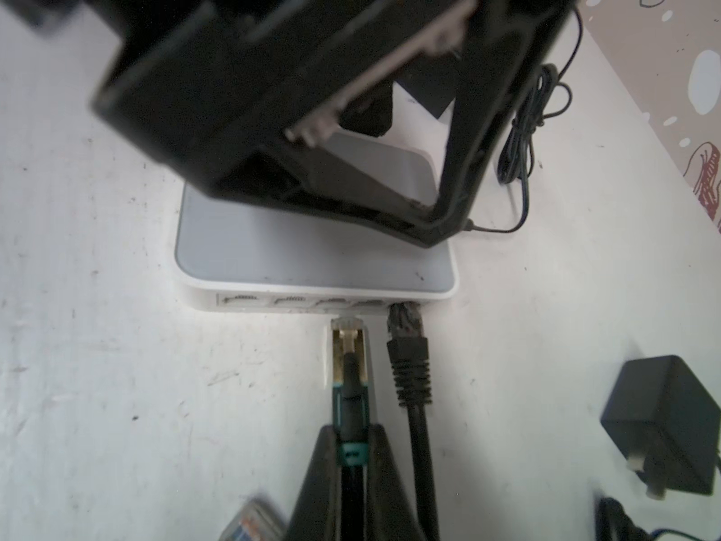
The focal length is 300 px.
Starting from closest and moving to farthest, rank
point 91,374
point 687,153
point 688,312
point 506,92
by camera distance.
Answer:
point 506,92 < point 91,374 < point 688,312 < point 687,153

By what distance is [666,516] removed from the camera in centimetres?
15.4

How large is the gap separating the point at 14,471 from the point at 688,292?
39.2cm

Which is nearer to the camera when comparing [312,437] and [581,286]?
[312,437]

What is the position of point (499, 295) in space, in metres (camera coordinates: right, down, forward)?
(0.072, 0.012, 0.162)

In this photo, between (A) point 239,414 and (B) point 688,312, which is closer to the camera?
(A) point 239,414

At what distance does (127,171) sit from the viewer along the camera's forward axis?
0.107 m

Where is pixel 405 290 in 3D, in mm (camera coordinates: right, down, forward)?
(16, 7, 111)

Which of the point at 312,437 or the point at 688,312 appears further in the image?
the point at 688,312

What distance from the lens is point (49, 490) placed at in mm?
73

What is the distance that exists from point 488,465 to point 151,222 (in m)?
0.155

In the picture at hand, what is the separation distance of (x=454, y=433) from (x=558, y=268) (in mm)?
126

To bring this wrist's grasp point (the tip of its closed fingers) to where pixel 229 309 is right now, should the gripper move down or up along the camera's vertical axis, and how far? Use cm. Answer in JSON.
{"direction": "up", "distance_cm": 3.7}

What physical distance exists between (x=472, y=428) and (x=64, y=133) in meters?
0.186

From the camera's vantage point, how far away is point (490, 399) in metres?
0.136

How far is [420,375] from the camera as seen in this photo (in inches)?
4.25

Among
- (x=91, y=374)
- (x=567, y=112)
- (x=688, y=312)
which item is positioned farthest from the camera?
(x=567, y=112)

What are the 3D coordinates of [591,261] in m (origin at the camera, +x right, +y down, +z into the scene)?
(0.156, -0.006, 0.210)

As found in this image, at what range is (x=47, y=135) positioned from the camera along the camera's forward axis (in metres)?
0.100

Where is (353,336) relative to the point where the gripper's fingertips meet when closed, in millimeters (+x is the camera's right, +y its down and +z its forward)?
(2, -28, 8)

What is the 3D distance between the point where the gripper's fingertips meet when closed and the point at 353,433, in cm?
0.7

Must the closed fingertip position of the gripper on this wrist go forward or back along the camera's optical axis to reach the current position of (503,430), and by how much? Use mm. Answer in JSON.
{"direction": "forward", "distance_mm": 38}

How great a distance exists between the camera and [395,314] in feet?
0.379

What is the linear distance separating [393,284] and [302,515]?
0.223ft

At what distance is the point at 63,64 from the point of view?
0.111 meters

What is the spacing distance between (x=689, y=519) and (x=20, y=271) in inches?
11.78

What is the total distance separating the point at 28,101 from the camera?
10.2 centimetres
